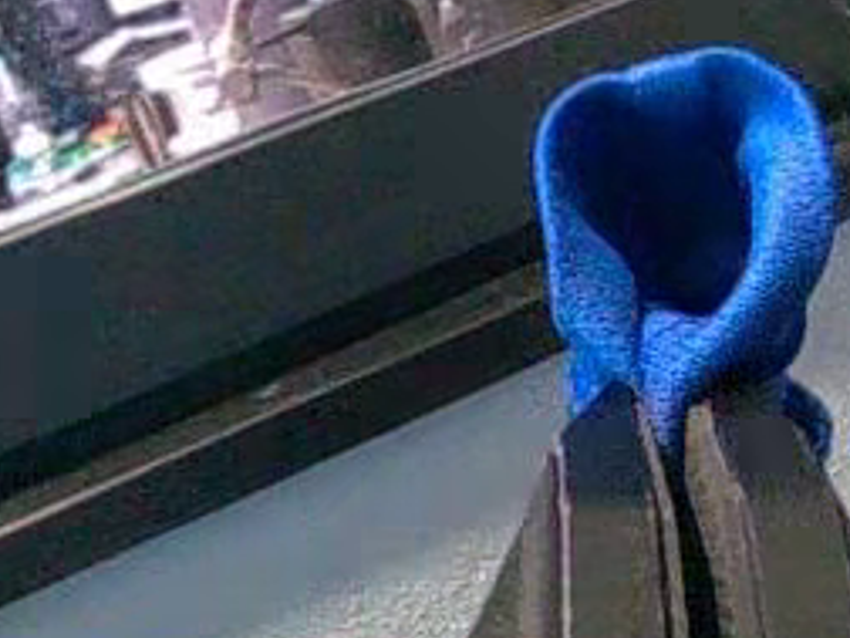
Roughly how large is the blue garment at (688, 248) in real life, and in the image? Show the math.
Actual size ≈ 2.4 cm
Edge pixels: (543, 266), (835, 231)
Size in the image = sqrt((835 - 543)^2 + (266 - 231)^2) = 294 px
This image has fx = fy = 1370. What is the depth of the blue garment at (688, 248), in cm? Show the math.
Depth = focal length * actual size / size in the image = 1370 * 2.4 / 294 = 11.2 cm
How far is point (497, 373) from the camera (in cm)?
52.2
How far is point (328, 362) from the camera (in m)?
0.516
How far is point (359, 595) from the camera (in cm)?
52.6
